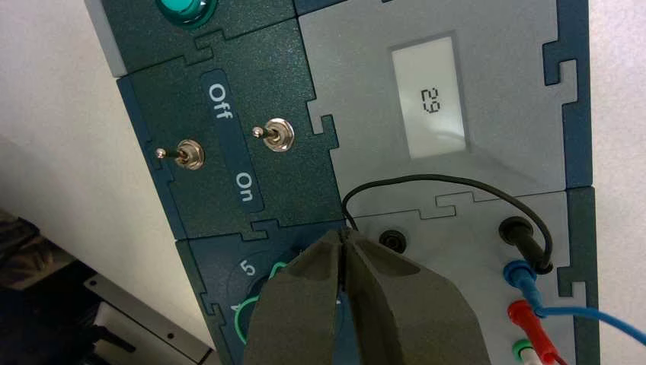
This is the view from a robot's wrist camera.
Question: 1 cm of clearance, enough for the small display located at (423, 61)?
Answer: no

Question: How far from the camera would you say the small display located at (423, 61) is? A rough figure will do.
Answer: Around 14 cm.

